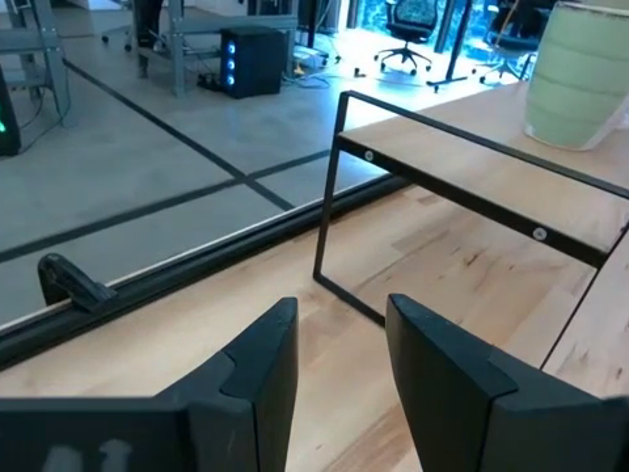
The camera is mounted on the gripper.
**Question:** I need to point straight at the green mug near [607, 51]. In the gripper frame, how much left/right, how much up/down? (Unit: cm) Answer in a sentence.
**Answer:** The alignment correction needed for the green mug near [607, 51] in the gripper's frame is 21.5 cm right and 8.0 cm up.

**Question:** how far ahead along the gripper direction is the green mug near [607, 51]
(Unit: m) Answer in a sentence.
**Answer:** Depth-wise, along the approach, the green mug near [607, 51] lies in front of the fingers by 0.244 m.

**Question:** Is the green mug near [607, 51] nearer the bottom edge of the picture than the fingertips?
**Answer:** No.

